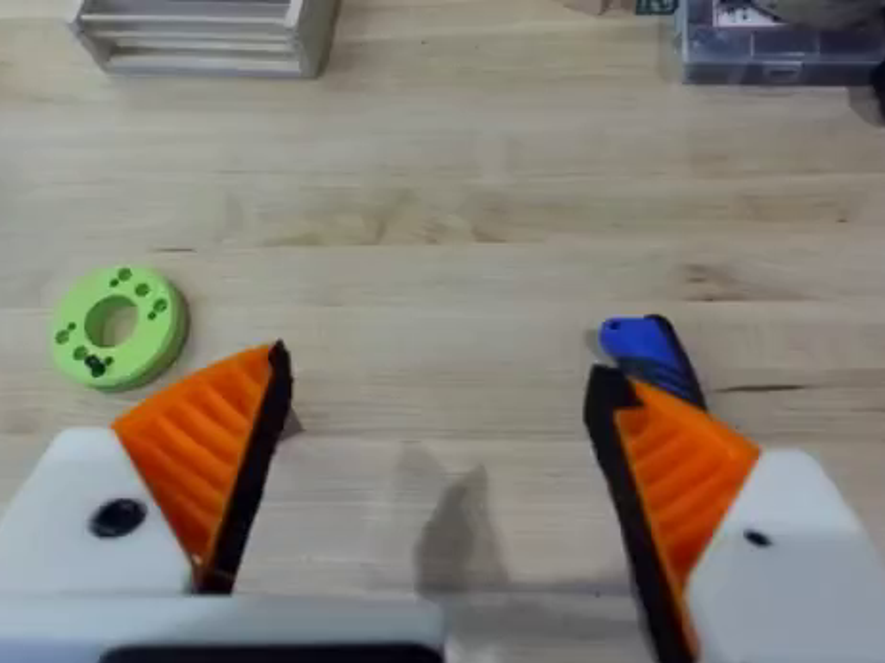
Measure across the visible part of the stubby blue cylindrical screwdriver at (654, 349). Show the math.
True size ≈ 5.8 cm
Edges: (599, 325), (692, 366)
Apparent size = √((692 - 599)² + (366 - 325)²) = 102 px
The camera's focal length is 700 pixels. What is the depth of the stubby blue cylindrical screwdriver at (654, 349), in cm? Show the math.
Depth = focal length × true size / apparent size = 700 × 5.8 / 102 = 39.8 cm
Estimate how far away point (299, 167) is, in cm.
52.1
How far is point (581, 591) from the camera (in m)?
0.398
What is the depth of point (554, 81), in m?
0.523
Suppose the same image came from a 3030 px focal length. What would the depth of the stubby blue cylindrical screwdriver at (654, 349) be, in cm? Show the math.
Depth = focal length × true size / apparent size = 3030 × 5.8 / 102 = 172.3 cm
